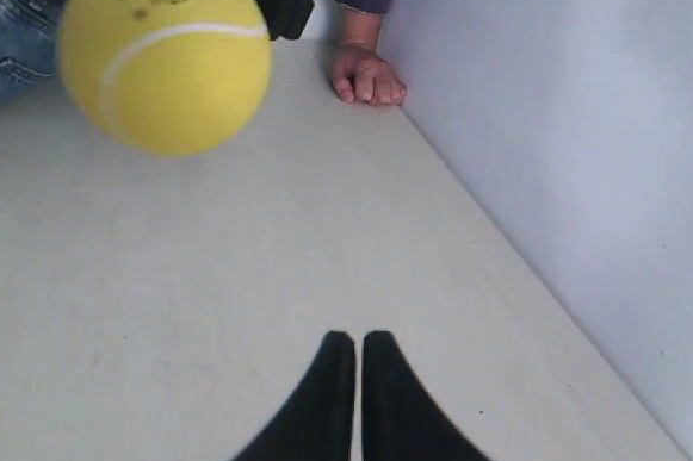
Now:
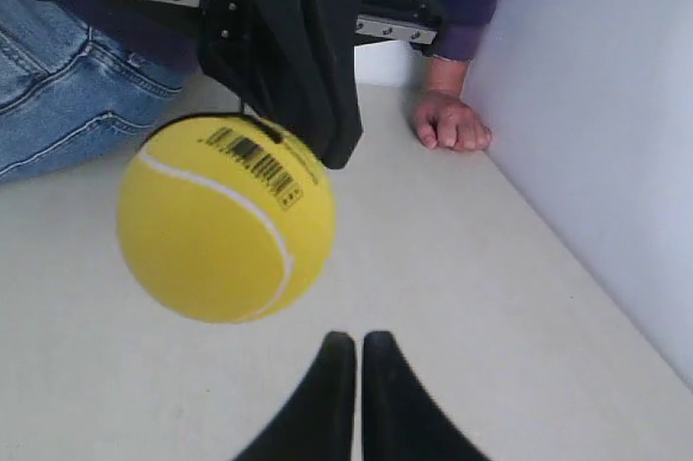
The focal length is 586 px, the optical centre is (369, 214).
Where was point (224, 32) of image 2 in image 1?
moved
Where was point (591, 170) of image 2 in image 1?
[495, 125]
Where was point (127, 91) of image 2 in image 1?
[29, 36]
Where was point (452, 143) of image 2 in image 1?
[369, 97]
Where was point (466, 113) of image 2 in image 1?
[383, 67]
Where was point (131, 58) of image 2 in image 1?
[33, 1]
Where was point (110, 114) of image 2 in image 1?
[10, 61]
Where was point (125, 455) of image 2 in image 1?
[44, 401]
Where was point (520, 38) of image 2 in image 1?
out of view
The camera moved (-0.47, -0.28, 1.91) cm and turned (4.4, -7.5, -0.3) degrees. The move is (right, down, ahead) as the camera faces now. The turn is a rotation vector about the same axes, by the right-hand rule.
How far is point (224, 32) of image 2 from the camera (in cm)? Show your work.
Same point in image 1: it moved, so can't triangulate
Depth ≈ 21.3 cm
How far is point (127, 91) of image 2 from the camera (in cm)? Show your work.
Same point in image 1: (29, 36)
Lens distortion: small
Corrected for the turn = (29, 36) rotated by (-4.4, 7.5, 0.3) degrees = (131, 92)
Shift in x = 131 - 127 = 4 px, too small to triangulate
Depth ≈ 52.6 cm
